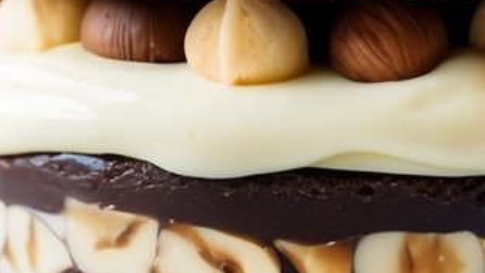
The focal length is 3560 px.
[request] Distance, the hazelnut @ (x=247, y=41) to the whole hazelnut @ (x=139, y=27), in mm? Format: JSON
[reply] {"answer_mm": 19}
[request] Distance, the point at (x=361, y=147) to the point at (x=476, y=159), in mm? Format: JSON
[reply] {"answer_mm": 16}
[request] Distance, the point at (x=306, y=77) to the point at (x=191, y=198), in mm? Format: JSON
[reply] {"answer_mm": 23}
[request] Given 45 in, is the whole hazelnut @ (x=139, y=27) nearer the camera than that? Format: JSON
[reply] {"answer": true}
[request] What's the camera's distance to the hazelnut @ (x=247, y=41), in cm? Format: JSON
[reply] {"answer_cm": 48.8}
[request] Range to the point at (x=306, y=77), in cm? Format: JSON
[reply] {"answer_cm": 49.4}
